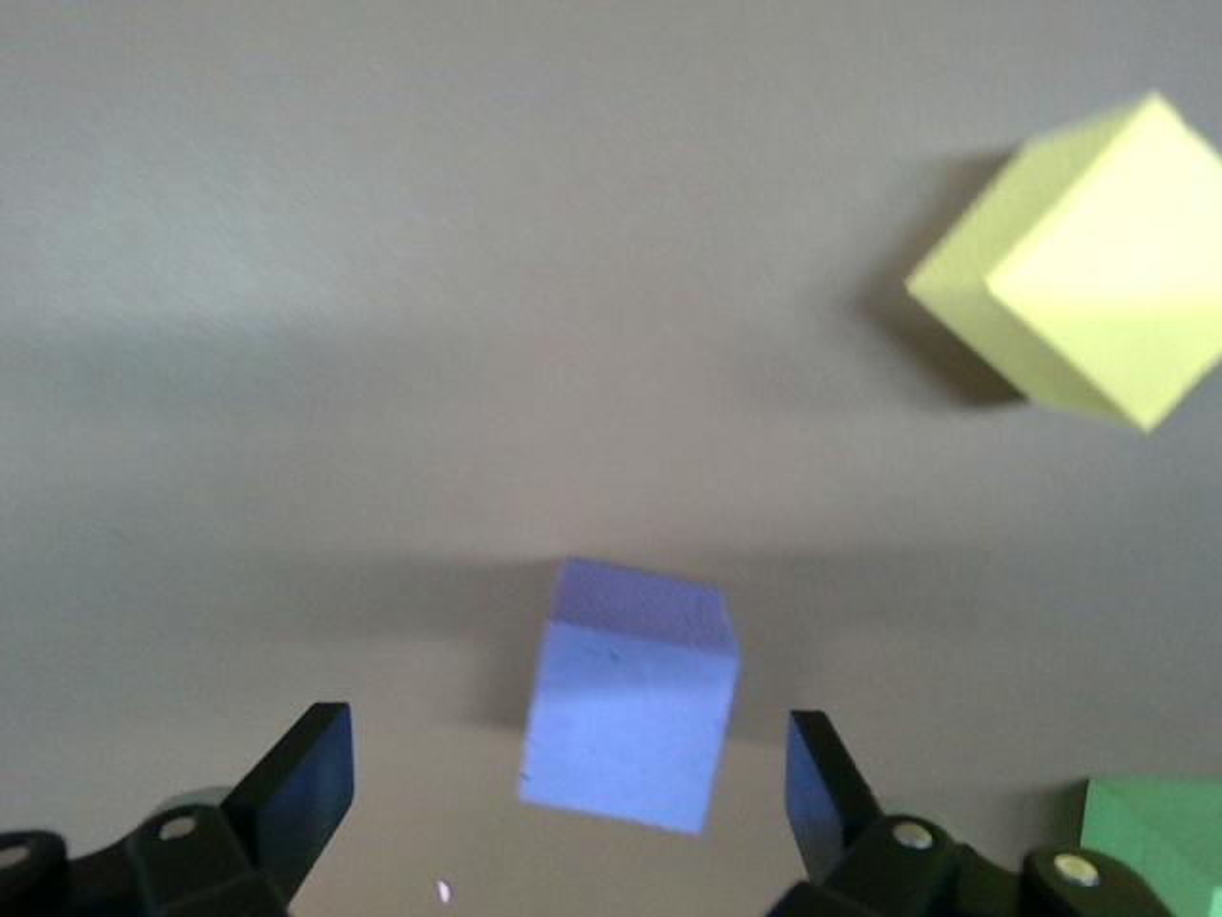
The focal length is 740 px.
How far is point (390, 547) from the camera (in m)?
0.28
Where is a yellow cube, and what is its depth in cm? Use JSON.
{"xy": [1079, 272], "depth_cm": 18.9}
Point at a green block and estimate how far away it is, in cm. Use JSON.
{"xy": [1159, 826], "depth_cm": 26.3}
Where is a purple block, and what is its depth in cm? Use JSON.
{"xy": [638, 660], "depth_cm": 22.2}
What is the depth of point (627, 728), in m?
0.23
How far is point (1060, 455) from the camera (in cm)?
26.5
